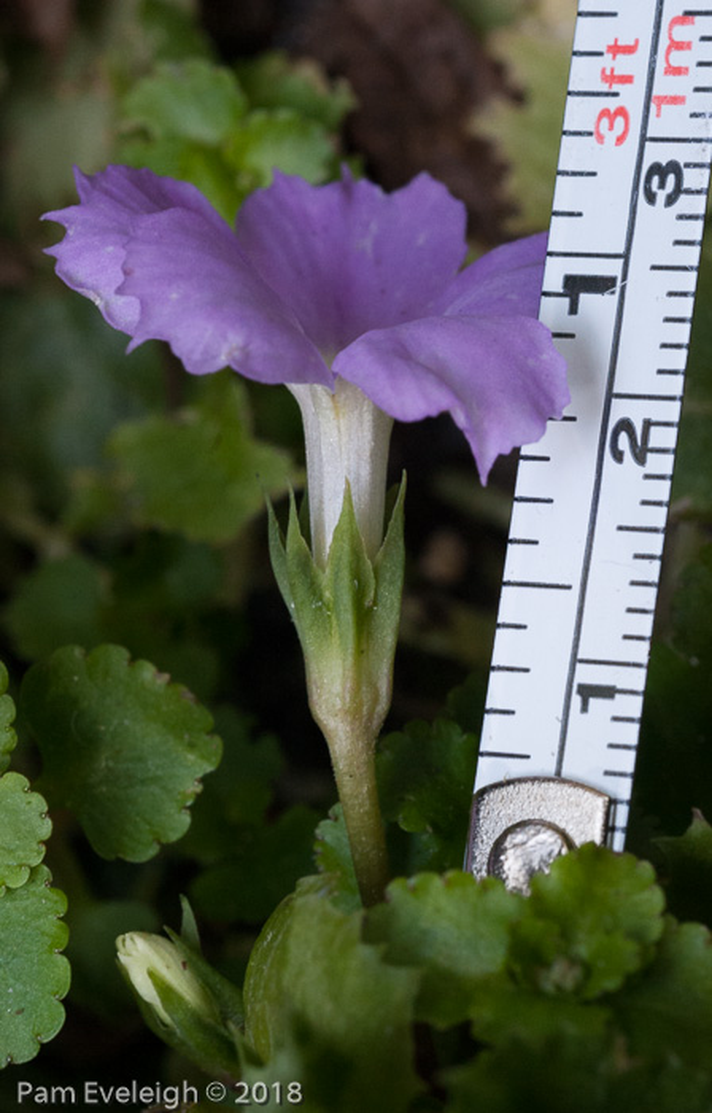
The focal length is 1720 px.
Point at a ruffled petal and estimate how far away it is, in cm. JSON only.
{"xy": [180, 279], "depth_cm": 6.1}
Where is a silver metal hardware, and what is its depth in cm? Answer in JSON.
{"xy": [531, 826], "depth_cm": 6.5}
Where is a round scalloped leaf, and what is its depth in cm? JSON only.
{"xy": [118, 748], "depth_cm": 7.2}
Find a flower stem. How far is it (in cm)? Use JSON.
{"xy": [361, 813], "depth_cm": 6.7}
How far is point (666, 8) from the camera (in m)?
0.07
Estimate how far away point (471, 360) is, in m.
0.06
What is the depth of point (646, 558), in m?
0.07
